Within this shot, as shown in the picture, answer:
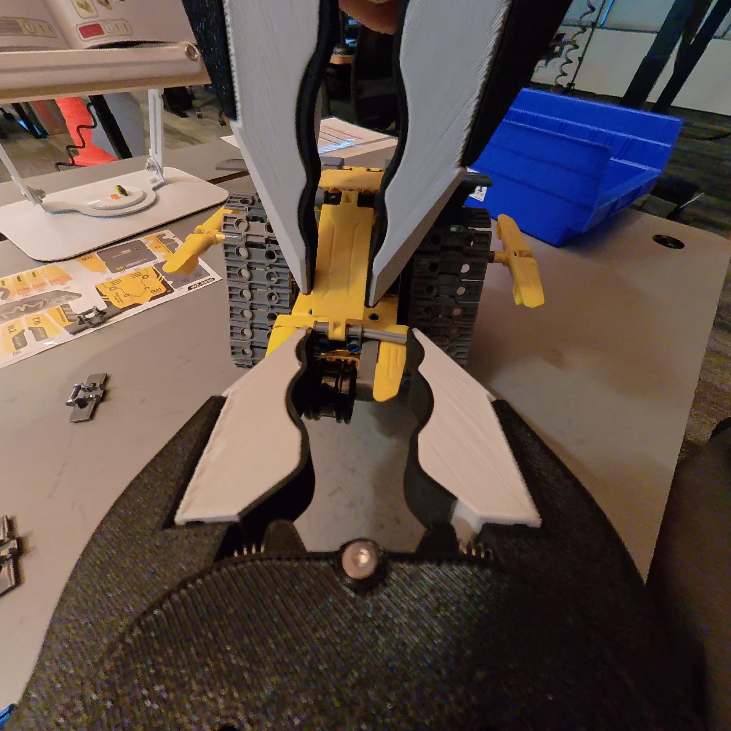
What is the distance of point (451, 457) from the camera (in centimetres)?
7.5

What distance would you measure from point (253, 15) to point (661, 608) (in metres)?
0.28

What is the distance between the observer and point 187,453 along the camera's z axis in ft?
0.25

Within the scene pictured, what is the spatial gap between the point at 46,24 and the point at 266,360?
344 millimetres

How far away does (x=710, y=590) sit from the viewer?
147 millimetres

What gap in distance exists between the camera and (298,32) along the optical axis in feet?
0.26

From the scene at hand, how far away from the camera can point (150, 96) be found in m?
0.33

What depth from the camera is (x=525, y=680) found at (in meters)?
0.04

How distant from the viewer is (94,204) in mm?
359

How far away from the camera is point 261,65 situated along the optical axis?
0.271 feet

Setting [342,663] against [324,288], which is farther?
[324,288]

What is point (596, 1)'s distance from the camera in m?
4.22

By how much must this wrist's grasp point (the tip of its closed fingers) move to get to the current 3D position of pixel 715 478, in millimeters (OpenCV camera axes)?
(210, 82, 31)

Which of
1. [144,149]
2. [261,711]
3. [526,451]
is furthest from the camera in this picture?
[144,149]

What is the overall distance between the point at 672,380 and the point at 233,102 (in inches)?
12.93

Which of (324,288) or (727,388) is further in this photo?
(727,388)

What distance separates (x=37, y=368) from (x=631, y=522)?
1.297 ft

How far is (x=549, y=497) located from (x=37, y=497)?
24.2cm

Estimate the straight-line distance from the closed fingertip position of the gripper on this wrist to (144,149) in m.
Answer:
2.33

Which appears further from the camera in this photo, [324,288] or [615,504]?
[615,504]

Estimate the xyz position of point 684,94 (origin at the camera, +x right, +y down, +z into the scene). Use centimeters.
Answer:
(449.8, -381.6, 432.6)

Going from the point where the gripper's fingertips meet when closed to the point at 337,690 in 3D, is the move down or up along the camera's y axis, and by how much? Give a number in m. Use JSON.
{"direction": "down", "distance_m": 0.056}

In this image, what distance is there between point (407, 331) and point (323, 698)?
128 mm

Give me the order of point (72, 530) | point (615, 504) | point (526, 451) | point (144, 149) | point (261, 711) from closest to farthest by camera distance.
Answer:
1. point (261, 711)
2. point (526, 451)
3. point (72, 530)
4. point (615, 504)
5. point (144, 149)

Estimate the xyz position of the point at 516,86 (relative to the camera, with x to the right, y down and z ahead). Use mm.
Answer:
(40, -74, 81)

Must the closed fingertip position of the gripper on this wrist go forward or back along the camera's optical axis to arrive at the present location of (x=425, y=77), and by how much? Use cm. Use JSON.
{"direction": "back", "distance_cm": 7.2}

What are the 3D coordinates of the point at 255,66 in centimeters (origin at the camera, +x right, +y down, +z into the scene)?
(-3.0, -8.1, 8.3)
